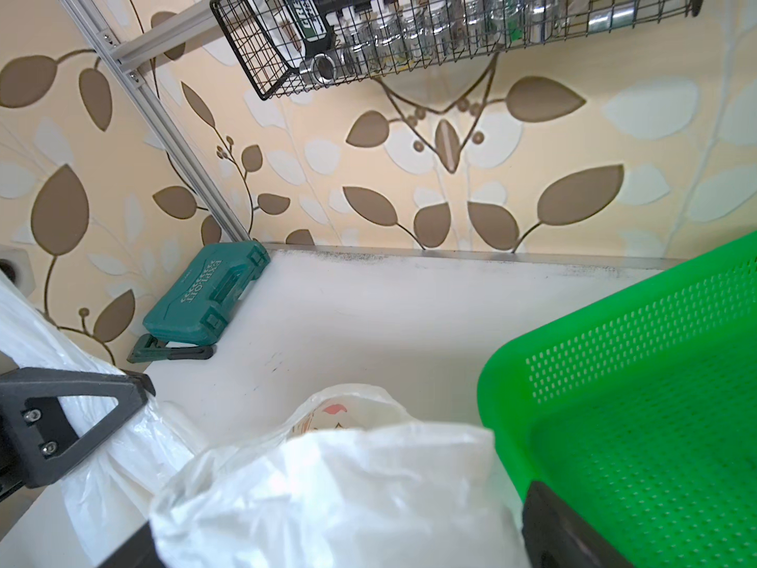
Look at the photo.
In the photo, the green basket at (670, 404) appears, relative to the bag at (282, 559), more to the right.
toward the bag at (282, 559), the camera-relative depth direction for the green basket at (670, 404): closer
